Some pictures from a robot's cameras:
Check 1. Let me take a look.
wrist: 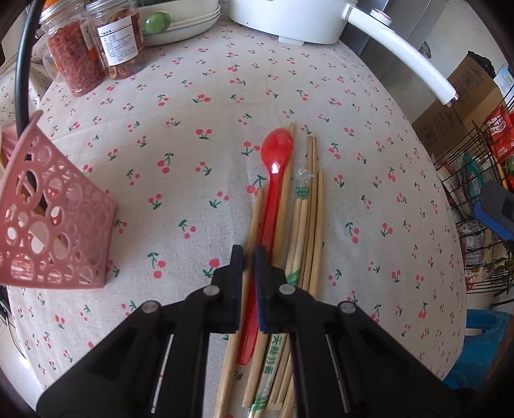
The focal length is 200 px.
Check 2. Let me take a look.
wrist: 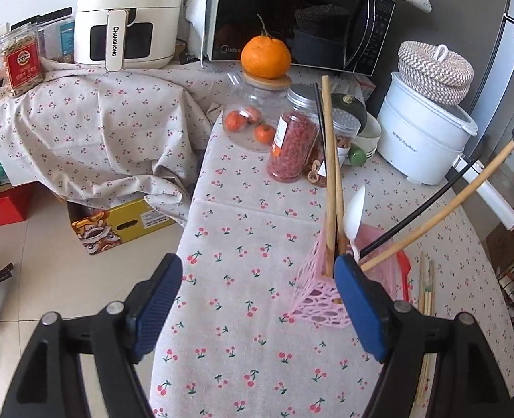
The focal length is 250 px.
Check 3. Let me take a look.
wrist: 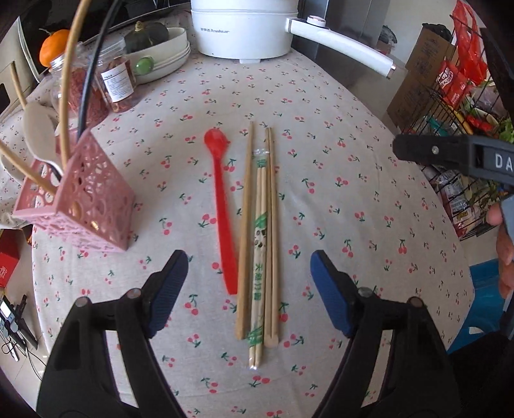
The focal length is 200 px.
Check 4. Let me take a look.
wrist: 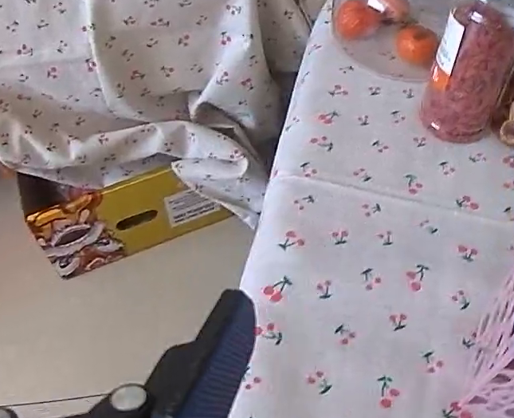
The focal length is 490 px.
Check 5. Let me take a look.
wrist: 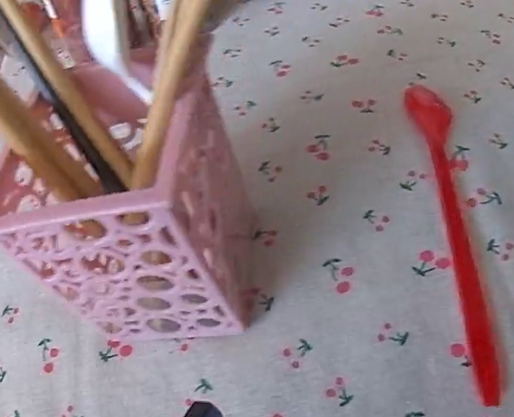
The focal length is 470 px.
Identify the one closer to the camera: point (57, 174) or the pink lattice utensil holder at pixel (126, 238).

the pink lattice utensil holder at pixel (126, 238)

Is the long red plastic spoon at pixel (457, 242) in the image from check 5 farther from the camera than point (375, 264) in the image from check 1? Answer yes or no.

yes

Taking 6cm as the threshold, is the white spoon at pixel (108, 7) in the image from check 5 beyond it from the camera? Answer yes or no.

yes

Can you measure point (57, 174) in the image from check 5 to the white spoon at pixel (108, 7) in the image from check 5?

about 6.2cm

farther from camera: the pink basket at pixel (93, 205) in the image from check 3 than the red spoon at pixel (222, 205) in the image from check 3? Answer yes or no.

no

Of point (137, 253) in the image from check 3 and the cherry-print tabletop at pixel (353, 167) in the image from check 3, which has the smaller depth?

point (137, 253) in the image from check 3

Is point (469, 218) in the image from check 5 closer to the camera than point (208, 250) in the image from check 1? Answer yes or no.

no

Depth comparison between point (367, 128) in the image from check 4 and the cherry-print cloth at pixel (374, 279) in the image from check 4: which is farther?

point (367, 128) in the image from check 4

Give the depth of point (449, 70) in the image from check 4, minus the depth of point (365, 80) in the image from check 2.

-34.6cm

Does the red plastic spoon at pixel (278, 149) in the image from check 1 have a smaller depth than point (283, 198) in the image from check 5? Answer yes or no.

yes

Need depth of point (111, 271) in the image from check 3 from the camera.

about 15.0cm

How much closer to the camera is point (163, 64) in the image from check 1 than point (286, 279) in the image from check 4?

10.8cm

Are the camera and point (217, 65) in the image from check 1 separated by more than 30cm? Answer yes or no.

no

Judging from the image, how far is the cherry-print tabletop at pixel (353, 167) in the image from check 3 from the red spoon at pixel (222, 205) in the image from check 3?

about 16.4cm

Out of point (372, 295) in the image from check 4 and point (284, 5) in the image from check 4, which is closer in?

point (372, 295) in the image from check 4

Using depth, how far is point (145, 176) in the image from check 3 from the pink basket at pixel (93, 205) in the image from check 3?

about 9.0cm

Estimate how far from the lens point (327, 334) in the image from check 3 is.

about 13.3cm

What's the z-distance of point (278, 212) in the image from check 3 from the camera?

about 18.6cm

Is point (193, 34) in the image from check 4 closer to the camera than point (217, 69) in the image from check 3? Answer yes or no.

no

